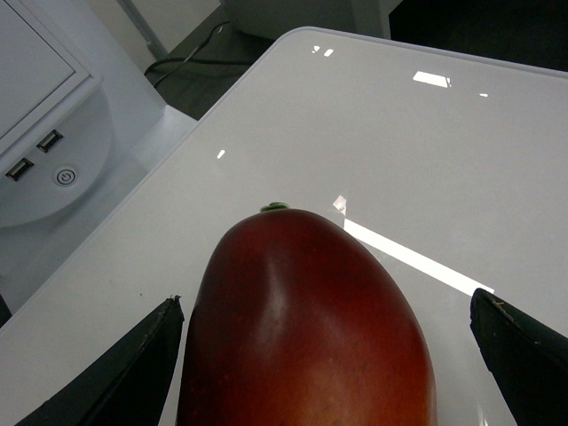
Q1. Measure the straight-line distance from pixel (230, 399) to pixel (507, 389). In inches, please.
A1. 2.6 inches.

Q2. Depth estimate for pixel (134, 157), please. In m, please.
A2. 0.218 metres.

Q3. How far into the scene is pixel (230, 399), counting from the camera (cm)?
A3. 7.1 centimetres.

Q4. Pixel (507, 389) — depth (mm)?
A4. 85 millimetres.

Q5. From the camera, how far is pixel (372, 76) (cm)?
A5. 20.7 centimetres.

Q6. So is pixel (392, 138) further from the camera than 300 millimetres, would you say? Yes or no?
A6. No.

